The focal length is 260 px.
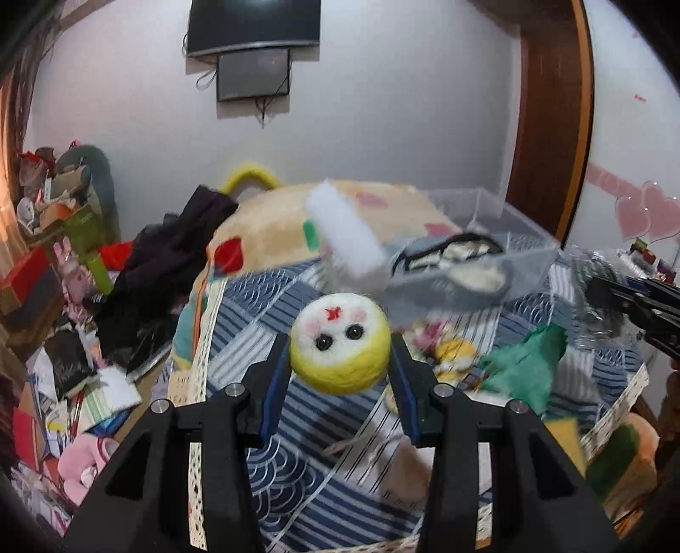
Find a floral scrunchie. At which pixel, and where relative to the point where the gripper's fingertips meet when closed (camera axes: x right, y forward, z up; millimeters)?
[446,344], offset (91, 77, -25)

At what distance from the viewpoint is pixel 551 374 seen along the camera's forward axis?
16.6 centimetres

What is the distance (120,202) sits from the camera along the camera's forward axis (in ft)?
3.750

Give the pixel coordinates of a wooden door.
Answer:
[548, 127]

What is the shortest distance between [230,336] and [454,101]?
79.03 inches

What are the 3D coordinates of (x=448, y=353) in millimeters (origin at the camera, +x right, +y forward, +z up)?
(92, 203, -66)

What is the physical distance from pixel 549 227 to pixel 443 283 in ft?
6.920

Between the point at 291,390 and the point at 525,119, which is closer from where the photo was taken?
the point at 291,390

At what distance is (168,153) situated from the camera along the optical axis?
1.132 meters

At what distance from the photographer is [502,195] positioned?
2.006 m

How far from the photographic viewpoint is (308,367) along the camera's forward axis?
103 mm

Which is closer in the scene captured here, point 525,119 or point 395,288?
point 395,288

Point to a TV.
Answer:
(255, 23)

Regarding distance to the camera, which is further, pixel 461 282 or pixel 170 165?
pixel 170 165

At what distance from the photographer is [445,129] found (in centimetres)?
156.0

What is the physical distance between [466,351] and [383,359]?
13.4 centimetres

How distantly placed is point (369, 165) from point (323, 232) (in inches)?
61.42

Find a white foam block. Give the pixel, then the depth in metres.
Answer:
[346, 240], 0.186 metres

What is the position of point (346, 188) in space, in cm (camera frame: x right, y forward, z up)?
(1.9, 86.9, 29.8)

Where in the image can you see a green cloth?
[522,370]

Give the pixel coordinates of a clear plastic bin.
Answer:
(522, 229)

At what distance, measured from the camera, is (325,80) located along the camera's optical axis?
1.192 m

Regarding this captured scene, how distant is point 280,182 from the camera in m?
1.472
